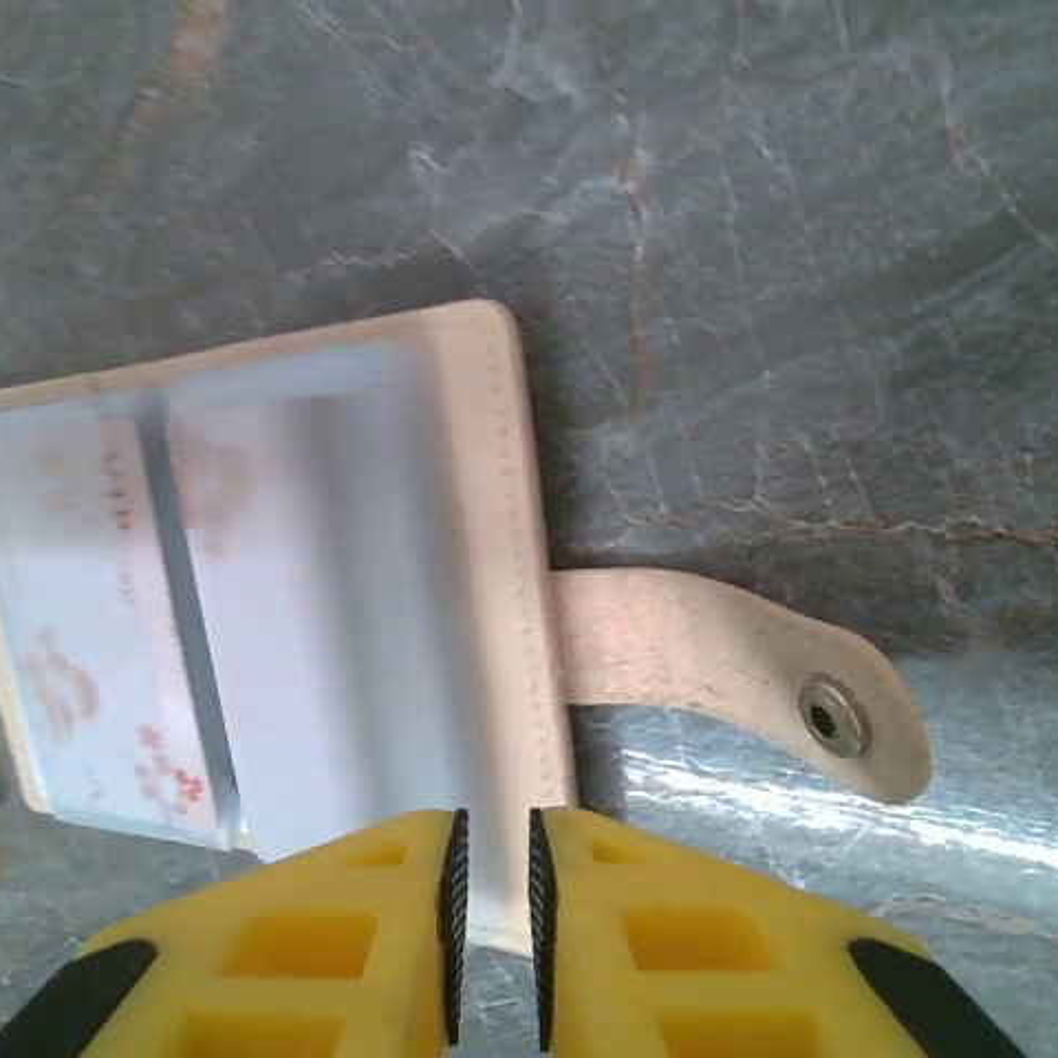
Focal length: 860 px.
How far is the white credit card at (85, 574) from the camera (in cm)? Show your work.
Real span ≈ 9.5 cm
Edges: (46, 409), (147, 832)
Span in the image = √((147 − 46)² + (832 − 409)²) = 435 px
Distance from the camera = focal length × real span / span in the image = 860 × 9.5 / 435 = 18.8 cm
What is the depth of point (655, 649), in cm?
12.7
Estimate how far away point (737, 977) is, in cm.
5.8
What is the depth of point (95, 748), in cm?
19.0
